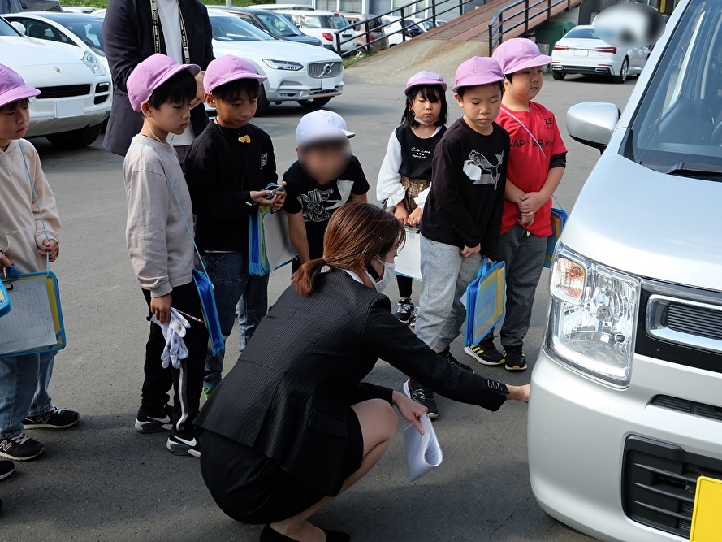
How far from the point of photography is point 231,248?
350 centimetres

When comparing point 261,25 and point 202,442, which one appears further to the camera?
point 261,25

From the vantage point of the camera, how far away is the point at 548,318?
2.45m

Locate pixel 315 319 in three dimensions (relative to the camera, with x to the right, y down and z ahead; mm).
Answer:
(-151, 162, 2489)

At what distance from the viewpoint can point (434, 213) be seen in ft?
12.0

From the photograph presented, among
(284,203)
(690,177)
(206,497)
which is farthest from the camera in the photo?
(284,203)

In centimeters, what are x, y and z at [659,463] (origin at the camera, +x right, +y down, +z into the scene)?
(84, 54, 209)

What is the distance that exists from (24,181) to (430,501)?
7.01 feet

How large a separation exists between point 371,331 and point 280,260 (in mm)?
1310

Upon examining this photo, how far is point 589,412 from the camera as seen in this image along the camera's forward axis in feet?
7.18

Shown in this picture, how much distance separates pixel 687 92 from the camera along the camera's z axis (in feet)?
10.0

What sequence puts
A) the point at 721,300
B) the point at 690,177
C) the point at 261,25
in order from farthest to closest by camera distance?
the point at 261,25
the point at 690,177
the point at 721,300

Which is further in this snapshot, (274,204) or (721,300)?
(274,204)

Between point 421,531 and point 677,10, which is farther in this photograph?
point 677,10

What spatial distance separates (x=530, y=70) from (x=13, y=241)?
2552 millimetres

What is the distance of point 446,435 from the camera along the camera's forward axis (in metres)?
3.51

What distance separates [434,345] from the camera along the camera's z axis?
3.77m

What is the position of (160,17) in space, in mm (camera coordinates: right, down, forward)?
(-1068, -1350, 3999)

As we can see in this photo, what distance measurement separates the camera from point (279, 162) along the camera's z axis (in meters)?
9.12

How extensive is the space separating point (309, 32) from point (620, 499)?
23.6 metres

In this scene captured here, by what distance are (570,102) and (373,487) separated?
1318 centimetres

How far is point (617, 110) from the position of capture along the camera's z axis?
330 cm

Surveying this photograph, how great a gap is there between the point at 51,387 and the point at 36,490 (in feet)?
3.10
